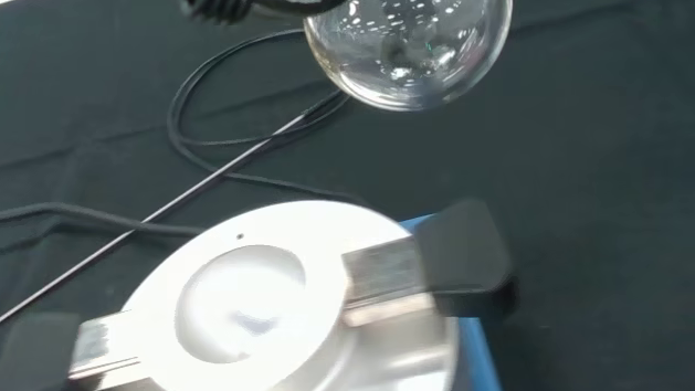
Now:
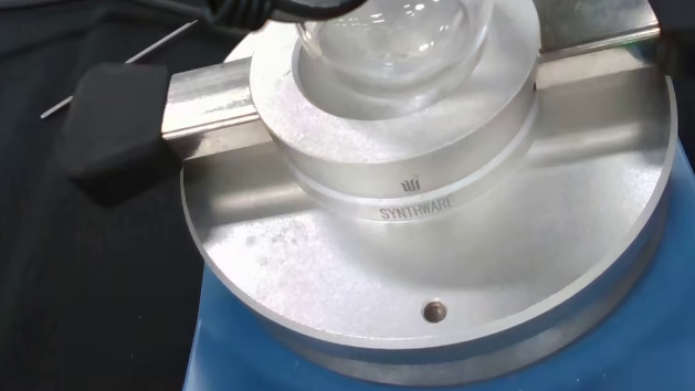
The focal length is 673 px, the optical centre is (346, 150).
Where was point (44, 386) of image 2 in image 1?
out of view
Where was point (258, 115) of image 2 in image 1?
[140, 360]
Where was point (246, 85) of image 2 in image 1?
[137, 331]
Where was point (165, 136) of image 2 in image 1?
[71, 376]
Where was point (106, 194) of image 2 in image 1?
out of view
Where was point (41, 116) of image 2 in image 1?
out of view
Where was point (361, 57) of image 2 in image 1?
moved
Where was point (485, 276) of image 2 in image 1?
out of view
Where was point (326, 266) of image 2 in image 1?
out of view
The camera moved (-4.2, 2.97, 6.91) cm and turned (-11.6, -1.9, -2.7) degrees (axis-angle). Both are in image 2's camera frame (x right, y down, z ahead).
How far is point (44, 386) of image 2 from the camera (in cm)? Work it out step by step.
In image 1: out of view, so can't triangulate
Depth ≈ 28.4 cm
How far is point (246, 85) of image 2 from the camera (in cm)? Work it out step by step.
In image 1: (137, 331)
Lens distortion: small
Without the rotation = (137, 331) rotated by (11.6, 1.9, 2.7) degrees = (163, 181)
Disparity in y = 181 − 85 = 96 px
Pixels from centre = 181 − 150 = 31 px
Depth = (focal length × move down − pixels from centre × move ahead) / disparity = (673 × 2.97 − 31 × 6.91) / 96 = (1998.81 − 214.21) / 96 = 1784.6 / 96 = 18.6 cm
